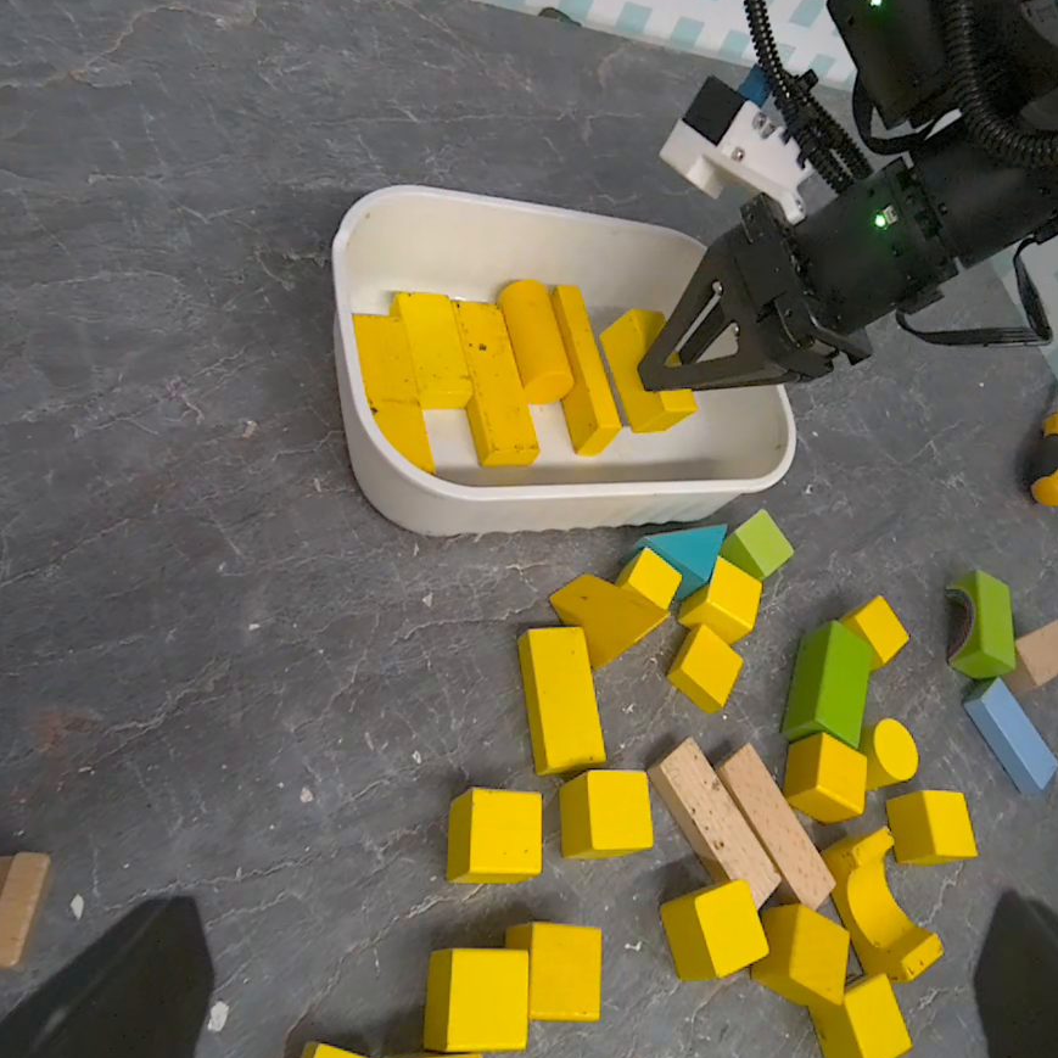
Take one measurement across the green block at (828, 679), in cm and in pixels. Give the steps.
Physical span ≈ 5.9 cm
Edges: (822, 732), (836, 622)
Apparent span = √((836 - 822)² + (732 - 622)²) = 111 px
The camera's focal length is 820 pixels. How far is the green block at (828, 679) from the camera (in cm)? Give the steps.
Distance = focal length · physical span / apparent span = 820 · 5.9 / 111 = 43.6 cm
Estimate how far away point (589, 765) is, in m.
0.374
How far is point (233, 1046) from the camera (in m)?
0.278
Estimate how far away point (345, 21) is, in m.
0.535
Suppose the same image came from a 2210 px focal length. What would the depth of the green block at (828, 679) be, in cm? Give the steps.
Distance = focal length · physical span / apparent span = 2210 · 5.9 / 111 = 117.5 cm
